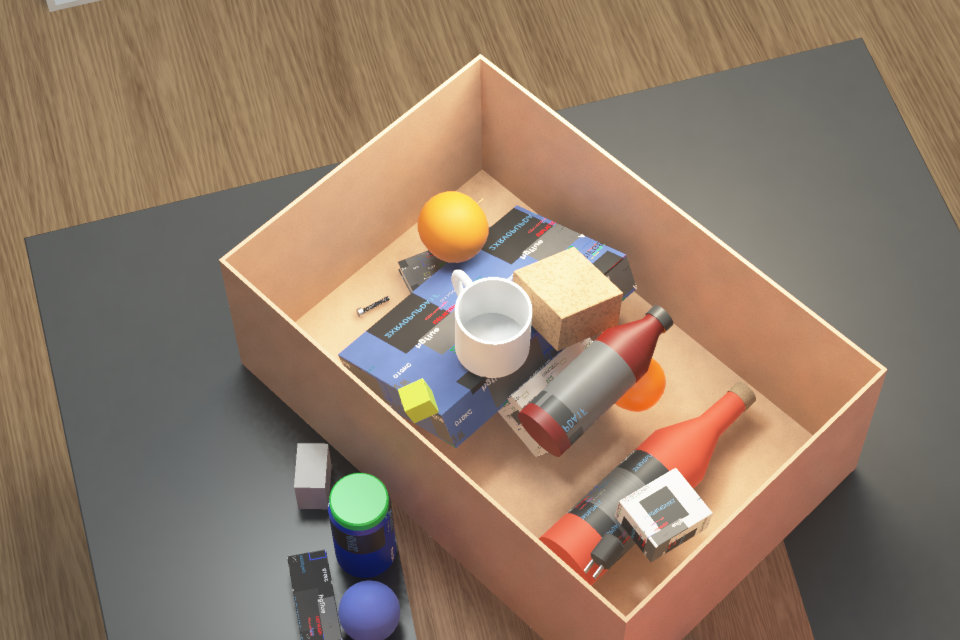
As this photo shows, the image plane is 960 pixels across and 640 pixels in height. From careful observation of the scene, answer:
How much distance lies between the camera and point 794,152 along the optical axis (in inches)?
99.11

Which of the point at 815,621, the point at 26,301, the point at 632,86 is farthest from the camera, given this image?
the point at 632,86

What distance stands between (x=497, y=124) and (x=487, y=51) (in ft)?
3.570

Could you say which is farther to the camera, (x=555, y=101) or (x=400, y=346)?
(x=555, y=101)

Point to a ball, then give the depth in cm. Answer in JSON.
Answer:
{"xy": [369, 611], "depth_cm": 212.8}

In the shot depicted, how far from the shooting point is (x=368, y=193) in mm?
2323

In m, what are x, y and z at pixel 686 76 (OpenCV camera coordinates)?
(0.352, -0.415, 3.424)

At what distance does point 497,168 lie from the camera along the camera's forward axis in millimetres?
2470

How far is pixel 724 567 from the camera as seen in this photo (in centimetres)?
211.0

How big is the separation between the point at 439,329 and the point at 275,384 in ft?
0.662

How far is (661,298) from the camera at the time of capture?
7.758 feet

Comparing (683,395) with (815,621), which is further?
(683,395)

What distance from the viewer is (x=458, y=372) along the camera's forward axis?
2222 mm

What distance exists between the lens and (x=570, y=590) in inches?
79.11

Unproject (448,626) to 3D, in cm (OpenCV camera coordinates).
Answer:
(-3.4, 33.3, 218.5)

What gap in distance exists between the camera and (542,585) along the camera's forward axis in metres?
2.064

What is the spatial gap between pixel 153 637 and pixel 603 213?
70.1 centimetres

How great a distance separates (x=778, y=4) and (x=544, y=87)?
44.9cm

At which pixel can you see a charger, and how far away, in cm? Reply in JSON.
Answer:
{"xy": [605, 553], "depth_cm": 212.9}
